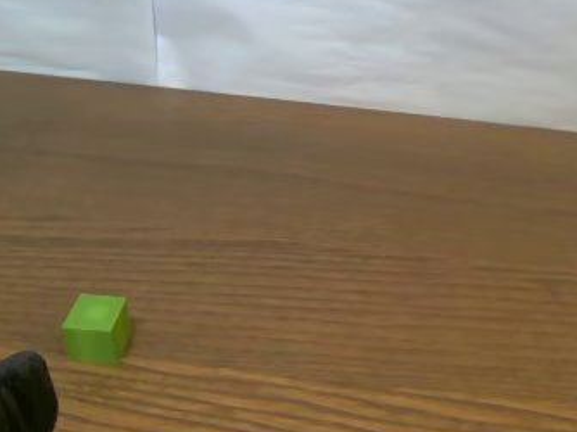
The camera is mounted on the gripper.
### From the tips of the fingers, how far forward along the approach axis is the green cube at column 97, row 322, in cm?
16.3 cm

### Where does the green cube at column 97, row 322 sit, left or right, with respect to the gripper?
left

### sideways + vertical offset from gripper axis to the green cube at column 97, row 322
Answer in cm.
left 12.7 cm / down 12.1 cm

